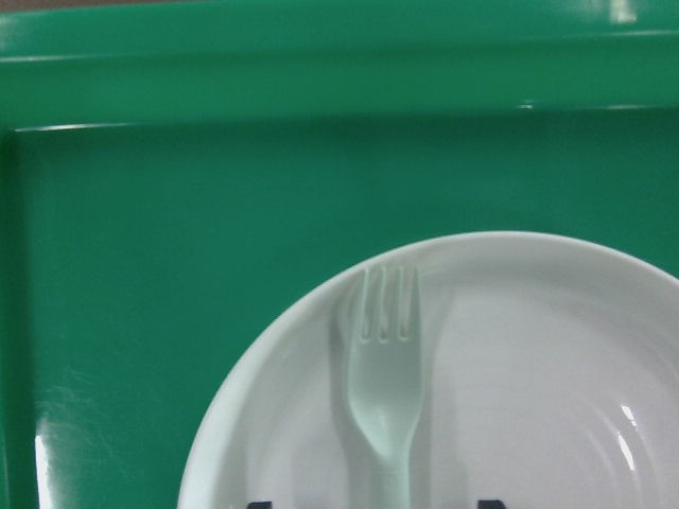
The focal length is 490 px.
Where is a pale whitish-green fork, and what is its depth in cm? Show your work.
Location: (383, 375)
Opposite edges: (344, 388), (422, 388)
Apparent size = 422 - 344 = 78 px
Real size ~ 2.5 cm
Distance from the camera = focal length * real size / apparent size = 490 * 2.5 / 78 = 15.7 cm
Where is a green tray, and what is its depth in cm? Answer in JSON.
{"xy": [208, 158], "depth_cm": 16.0}
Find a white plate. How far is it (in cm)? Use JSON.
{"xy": [550, 334], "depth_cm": 15.4}
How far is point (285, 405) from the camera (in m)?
0.155
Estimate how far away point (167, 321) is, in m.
0.163
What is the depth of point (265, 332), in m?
0.152
